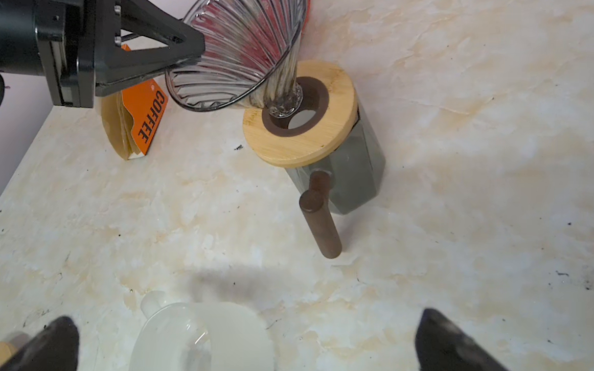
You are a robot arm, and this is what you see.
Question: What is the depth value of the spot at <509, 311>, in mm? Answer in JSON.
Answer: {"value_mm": 283}

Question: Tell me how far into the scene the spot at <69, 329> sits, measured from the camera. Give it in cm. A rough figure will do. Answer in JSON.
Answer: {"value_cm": 9}

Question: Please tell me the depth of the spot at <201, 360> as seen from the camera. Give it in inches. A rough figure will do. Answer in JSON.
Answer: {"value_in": 13}

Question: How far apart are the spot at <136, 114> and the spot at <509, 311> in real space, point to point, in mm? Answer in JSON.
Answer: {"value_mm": 459}

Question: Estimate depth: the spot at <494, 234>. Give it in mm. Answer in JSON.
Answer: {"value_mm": 305}

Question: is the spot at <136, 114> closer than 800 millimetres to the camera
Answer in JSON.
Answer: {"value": true}

